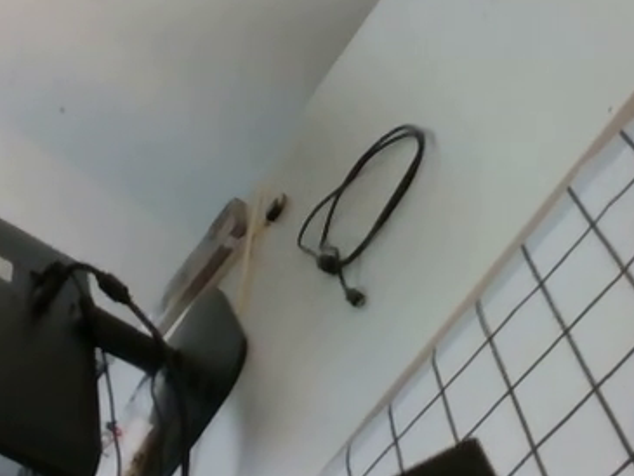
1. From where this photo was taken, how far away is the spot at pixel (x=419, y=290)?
69 centimetres.
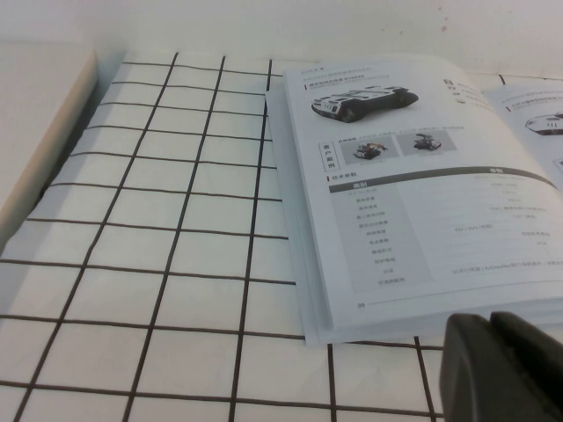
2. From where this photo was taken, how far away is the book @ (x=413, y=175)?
38 centimetres.
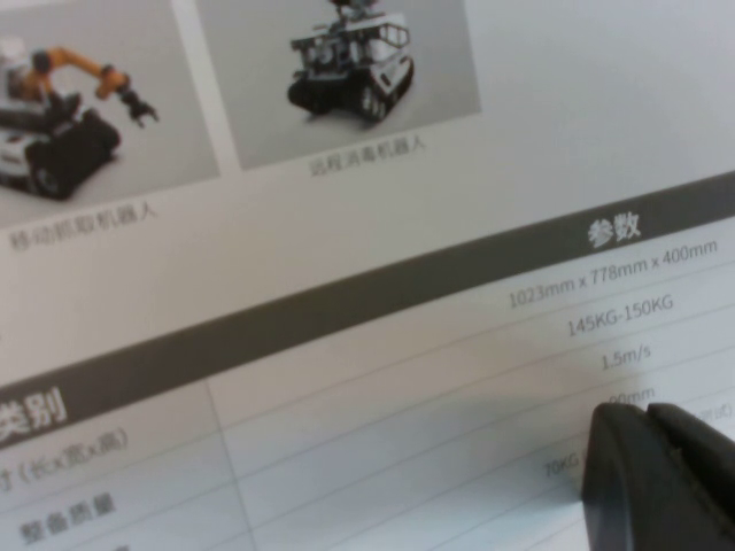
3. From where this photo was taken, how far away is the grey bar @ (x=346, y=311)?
10 centimetres.
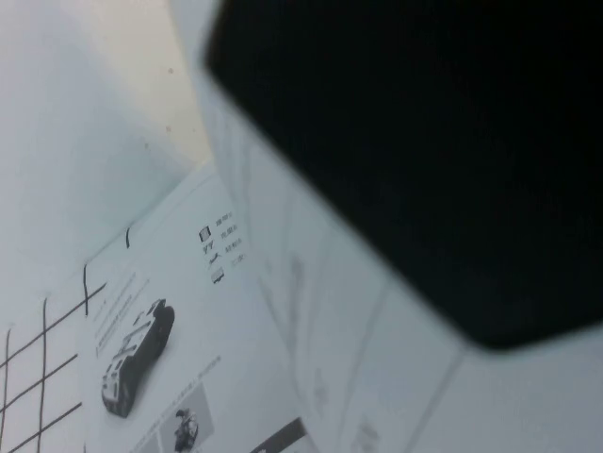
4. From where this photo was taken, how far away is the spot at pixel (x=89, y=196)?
41 centimetres.
